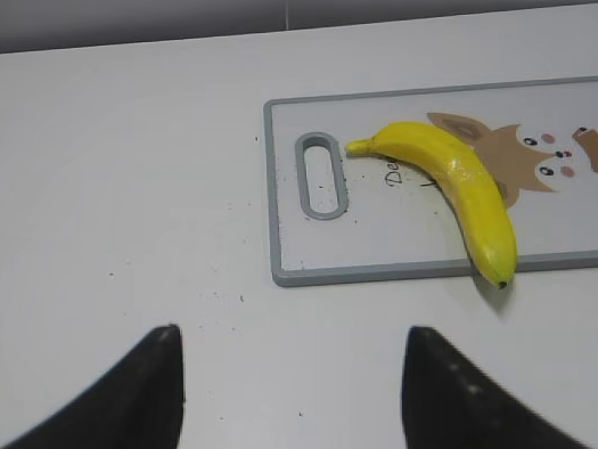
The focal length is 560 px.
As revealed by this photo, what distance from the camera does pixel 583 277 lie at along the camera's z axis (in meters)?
0.433

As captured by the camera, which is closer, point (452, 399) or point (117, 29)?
point (452, 399)

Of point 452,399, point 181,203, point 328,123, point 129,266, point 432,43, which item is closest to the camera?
point 452,399

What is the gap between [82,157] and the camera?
53.6 centimetres

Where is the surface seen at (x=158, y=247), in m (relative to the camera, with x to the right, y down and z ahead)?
(-0.116, 0.019, 0.461)

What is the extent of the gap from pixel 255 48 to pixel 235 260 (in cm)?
31.2

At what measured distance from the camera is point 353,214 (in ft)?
1.556

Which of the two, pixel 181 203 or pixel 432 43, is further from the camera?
pixel 432 43

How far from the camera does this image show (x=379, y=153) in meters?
0.521

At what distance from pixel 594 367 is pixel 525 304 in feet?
0.192

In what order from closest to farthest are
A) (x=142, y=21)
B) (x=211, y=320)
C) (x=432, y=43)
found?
(x=211, y=320), (x=432, y=43), (x=142, y=21)

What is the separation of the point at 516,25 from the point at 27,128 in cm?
55.8

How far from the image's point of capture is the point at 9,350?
0.401 m

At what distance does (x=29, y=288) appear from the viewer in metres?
0.436

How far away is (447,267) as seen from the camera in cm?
43.6

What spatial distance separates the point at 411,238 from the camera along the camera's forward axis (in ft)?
1.496

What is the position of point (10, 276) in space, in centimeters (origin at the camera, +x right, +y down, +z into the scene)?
(-23.1, 4.1, 44.5)

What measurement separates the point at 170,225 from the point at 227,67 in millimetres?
237

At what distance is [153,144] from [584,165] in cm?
39.8

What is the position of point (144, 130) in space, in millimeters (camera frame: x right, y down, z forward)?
(-157, -95, 562)

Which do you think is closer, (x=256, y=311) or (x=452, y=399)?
(x=452, y=399)

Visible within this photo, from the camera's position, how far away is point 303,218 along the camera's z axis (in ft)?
1.556

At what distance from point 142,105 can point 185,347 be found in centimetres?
29.7
